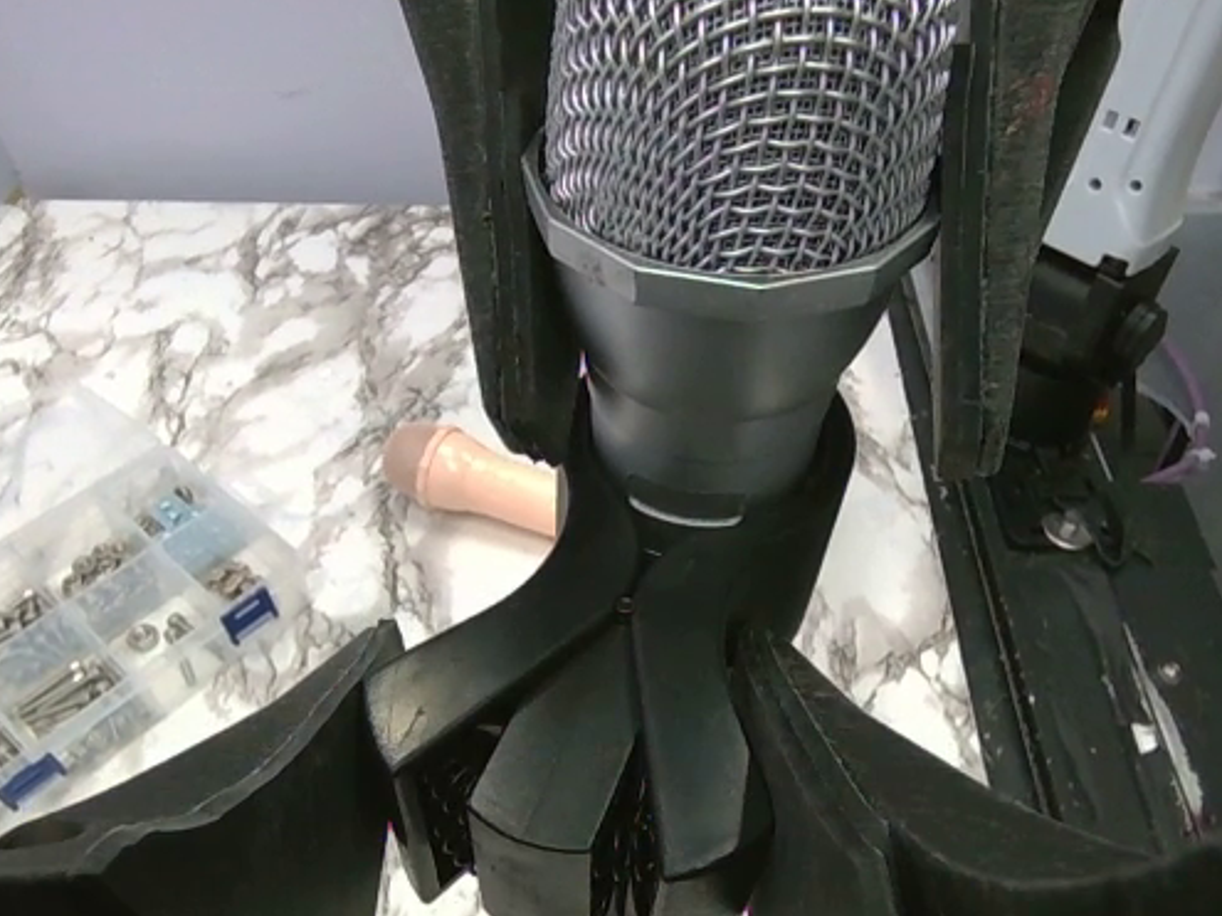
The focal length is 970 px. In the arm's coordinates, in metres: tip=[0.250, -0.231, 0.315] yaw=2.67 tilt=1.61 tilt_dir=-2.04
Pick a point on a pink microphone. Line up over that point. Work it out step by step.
Pink microphone: pixel (435, 462)
Spot straight below the gripper: (579, 659)
Error right in the image ≈ -0.107 m
Error up in the image ≈ 0.307 m
Image right, in the arm's axes = (cos(yaw), sin(yaw)) = (cos(2.67), sin(2.67)) = (-0.891, 0.454)
Image up, in the arm's axes = (-sin(yaw), cos(yaw)) = (-0.454, -0.891)
Move = error right * image right + error up * image up = -0.107 * (-0.891, 0.454) + 0.307 * (-0.454, -0.891) = (-0.044, -0.322) m
New position = tip + move = (0.250, -0.231) + (-0.044, -0.322) = (0.206, -0.553) m
Length of the move = sqrt((-0.044)^2 + (-0.322)^2) = 0.325 m
Already lined up (within 0.02 m)? 0.325 >= 0.02, so no
